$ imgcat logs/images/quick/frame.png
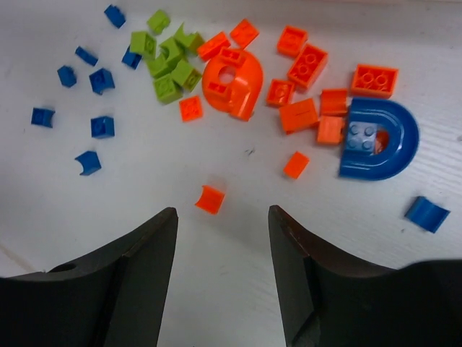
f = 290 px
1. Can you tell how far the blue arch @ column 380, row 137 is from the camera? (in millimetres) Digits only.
169
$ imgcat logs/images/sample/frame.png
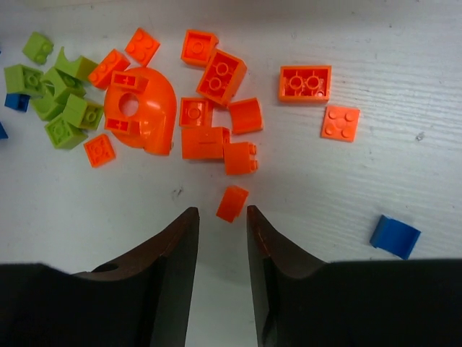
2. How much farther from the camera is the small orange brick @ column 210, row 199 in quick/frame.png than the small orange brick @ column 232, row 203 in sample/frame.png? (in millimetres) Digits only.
60
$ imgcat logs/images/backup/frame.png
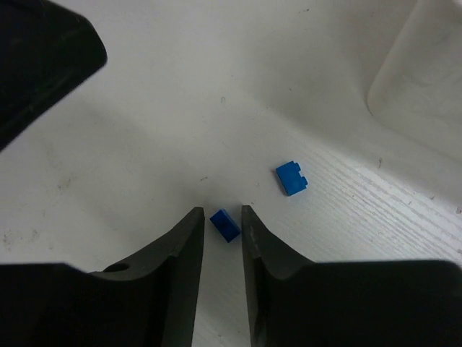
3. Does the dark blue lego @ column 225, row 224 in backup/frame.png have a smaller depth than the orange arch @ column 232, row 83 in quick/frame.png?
yes
